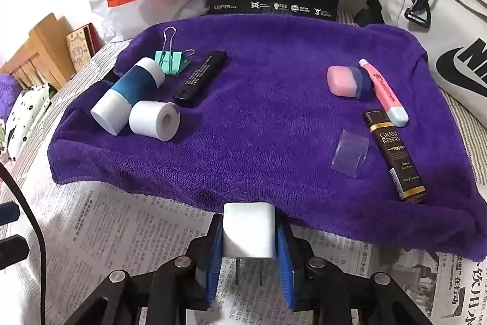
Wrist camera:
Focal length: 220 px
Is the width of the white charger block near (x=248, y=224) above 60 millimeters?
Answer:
no
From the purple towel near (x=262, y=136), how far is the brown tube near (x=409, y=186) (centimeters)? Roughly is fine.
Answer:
11 centimeters
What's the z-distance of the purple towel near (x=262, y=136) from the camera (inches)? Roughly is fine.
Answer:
6 inches
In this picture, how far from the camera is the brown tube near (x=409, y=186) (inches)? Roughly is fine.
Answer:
4 inches
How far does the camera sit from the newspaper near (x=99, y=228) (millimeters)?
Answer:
133 millimeters
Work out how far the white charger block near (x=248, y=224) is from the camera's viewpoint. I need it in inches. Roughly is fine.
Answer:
4 inches
